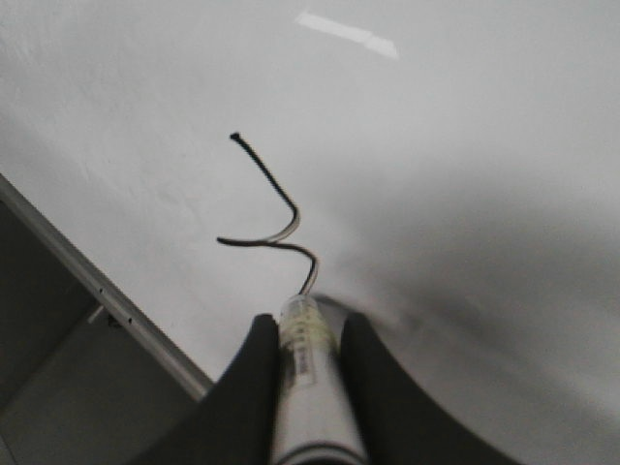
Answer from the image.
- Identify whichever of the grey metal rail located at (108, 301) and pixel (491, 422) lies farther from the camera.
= grey metal rail located at (108, 301)
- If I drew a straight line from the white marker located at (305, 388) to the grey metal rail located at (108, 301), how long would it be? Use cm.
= 25.2
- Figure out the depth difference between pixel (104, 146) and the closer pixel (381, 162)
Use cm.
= 10.1
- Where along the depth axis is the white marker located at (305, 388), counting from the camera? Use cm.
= 7.8
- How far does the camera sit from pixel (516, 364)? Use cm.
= 14.9
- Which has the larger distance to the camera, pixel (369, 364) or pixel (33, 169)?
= pixel (33, 169)
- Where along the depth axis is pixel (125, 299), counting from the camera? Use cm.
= 28.6
